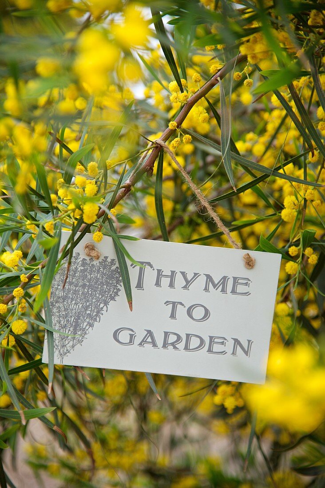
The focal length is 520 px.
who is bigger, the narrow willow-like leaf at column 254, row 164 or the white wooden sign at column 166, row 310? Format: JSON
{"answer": "white wooden sign"}
